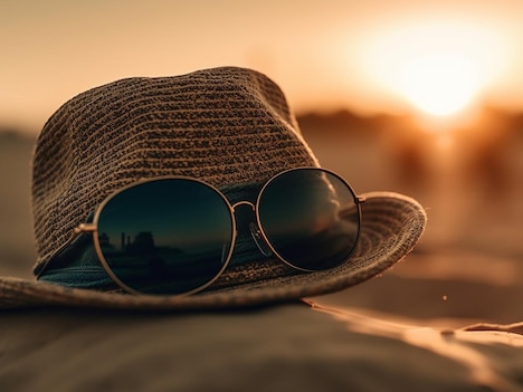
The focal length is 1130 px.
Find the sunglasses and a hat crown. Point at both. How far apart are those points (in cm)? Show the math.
Sunglasses: at (207, 228), depth ≈ 54.2 cm
Hat crown: at (160, 141), depth ≈ 56.1 cm
Offset across the image ≈ 5.0 cm
Depth offset = 56.1 - 54.2 = 1.9 cm
Straight-line distance = √(offset across the image² + depth offset²) = √(5.0² + 1.9²) = 5.3 cm
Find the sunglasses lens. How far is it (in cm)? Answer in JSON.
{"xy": [165, 236], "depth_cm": 53.3}
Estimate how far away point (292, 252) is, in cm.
57.4
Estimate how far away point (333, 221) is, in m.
0.611
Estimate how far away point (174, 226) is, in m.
0.537
